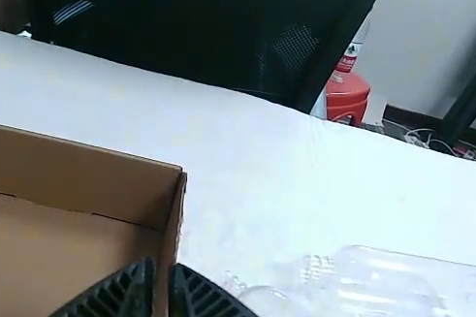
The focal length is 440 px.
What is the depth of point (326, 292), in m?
0.275
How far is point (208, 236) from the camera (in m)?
0.291
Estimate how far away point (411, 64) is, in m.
1.991
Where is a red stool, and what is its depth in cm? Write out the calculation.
Position in the image: (347, 87)
Endpoints: (342, 117), (351, 71)
Apparent size = sqrt((351 - 342)^2 + (117 - 71)^2) = 47 px
Actual size ≈ 15.4 cm
Depth = focal length * actual size / apparent size = 440 * 15.4 / 47 = 144.2 cm
